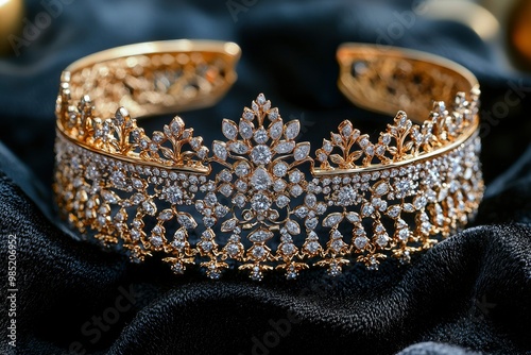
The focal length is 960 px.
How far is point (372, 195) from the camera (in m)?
0.150
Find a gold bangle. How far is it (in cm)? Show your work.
Pixel: (264, 162)
Endpoints: (57, 155), (478, 168)
Apparent span = sqrt((478 - 57)^2 + (168 - 155)^2) = 421 px
True span: about 6.8 cm
Depth = focal length * true span / apparent span = 960 * 6.8 / 421 = 15.5 cm
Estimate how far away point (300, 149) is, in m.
0.146
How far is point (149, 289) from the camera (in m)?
0.153
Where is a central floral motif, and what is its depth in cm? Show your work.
Pixel: (261, 184)
Endpoints: (259, 95), (261, 275)
Apparent span = sqrt((261 - 259)^2 + (275 - 95)^2) = 180 px
True span: about 2.7 cm
Depth = focal length * true span / apparent span = 960 * 2.7 / 180 = 14.4 cm
